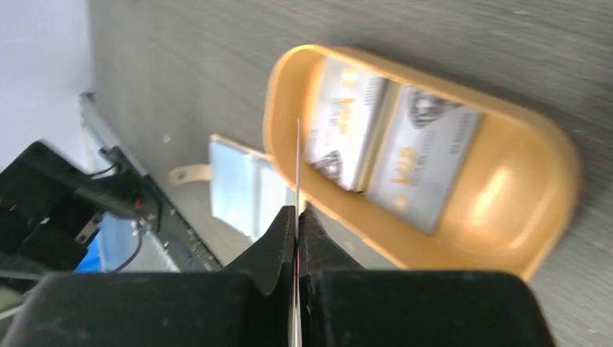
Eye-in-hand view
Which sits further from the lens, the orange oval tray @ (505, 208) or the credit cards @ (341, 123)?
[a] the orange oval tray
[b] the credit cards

b

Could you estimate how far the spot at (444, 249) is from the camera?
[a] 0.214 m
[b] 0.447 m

a

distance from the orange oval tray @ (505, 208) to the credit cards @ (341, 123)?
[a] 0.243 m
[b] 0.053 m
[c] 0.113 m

c

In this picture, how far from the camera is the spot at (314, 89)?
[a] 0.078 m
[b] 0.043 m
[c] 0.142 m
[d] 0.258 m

d

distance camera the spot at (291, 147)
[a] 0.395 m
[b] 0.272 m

b

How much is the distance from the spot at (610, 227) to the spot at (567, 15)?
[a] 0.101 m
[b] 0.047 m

a

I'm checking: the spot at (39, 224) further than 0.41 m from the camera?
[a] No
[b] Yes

a

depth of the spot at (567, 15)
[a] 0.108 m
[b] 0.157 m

b

